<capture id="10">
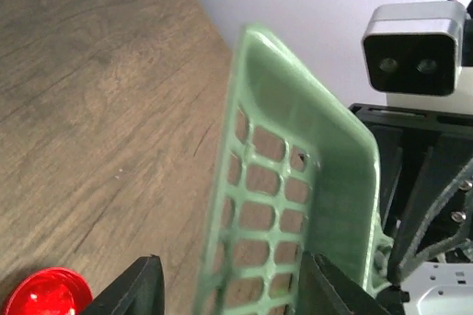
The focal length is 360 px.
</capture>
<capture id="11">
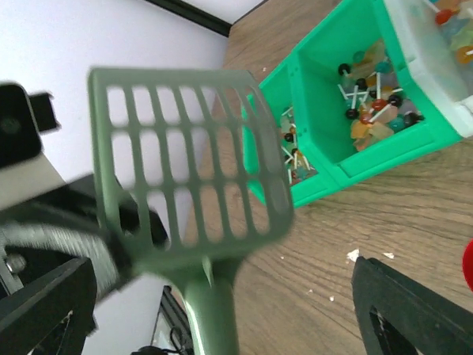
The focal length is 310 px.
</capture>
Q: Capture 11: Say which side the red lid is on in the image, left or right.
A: right
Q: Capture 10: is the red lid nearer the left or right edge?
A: left
